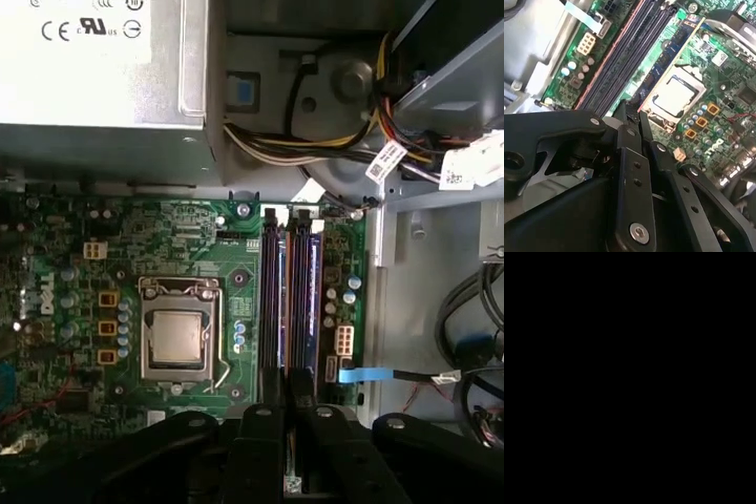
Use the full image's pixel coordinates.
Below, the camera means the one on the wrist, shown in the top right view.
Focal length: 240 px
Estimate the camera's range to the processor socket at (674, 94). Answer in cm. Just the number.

25.7

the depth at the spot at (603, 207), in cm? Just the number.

7.5

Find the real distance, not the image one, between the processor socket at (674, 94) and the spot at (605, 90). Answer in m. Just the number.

0.073

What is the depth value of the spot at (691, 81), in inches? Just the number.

9.8

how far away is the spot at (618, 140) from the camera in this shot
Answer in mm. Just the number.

108

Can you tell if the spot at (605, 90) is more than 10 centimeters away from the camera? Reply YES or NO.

YES

